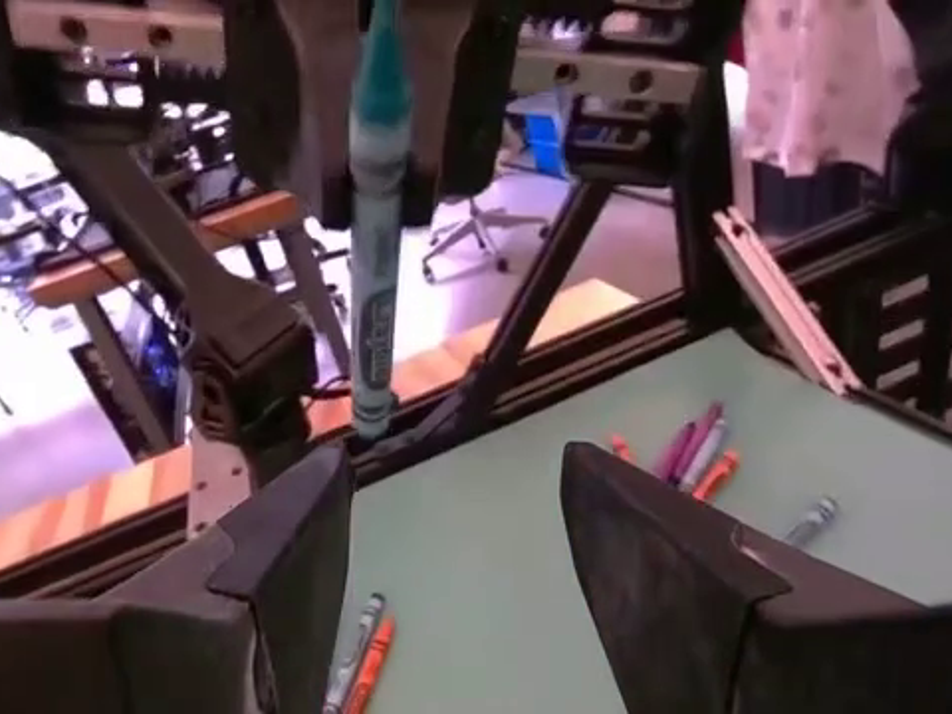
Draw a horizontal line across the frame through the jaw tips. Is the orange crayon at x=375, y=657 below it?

yes

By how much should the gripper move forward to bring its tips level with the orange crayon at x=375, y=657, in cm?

18.0 cm

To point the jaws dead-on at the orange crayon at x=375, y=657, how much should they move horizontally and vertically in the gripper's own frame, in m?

left 0.022 m and down 0.218 m

